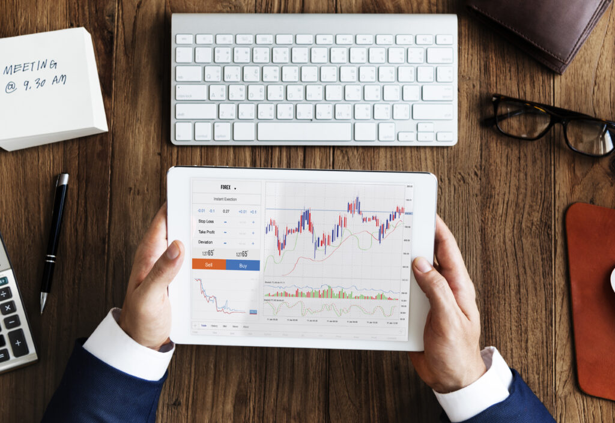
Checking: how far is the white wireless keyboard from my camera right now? 57 cm.
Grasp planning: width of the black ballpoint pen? 1 cm.
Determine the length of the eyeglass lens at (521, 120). 5 cm.
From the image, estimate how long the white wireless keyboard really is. 28 cm.
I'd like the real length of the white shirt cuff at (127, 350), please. 7 cm.
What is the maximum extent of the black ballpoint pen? 14 cm.
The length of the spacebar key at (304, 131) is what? 9 cm.
